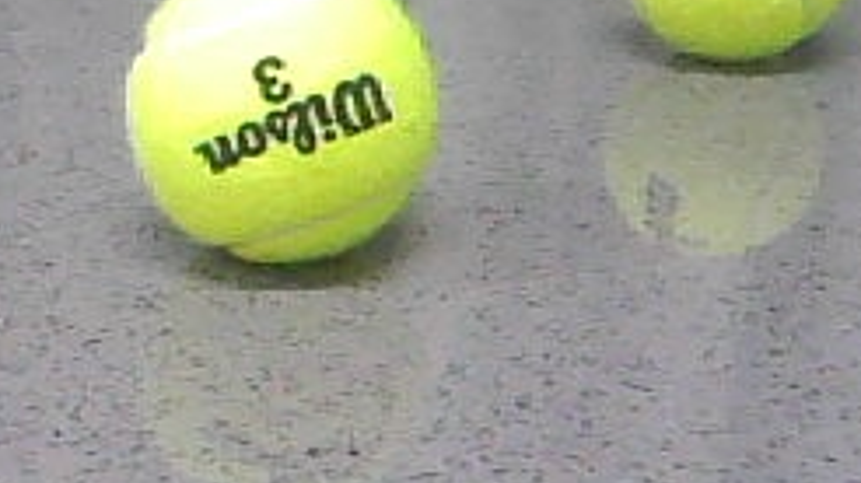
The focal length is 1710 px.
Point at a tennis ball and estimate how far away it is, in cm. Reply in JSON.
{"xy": [278, 82], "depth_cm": 35.1}
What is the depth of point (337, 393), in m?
0.329
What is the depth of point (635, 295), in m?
0.371
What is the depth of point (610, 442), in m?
0.311
